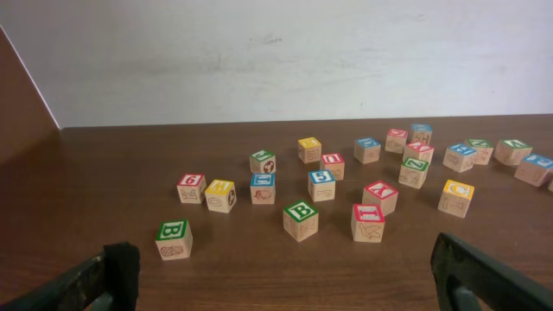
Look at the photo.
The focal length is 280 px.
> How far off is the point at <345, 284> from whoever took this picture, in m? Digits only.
0.271
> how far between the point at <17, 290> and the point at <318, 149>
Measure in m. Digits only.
0.407
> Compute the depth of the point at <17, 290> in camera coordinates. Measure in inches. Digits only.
11.3
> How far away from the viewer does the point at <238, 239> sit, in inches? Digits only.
13.0
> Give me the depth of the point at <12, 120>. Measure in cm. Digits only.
57.0
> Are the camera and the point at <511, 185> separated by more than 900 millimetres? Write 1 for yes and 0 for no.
0
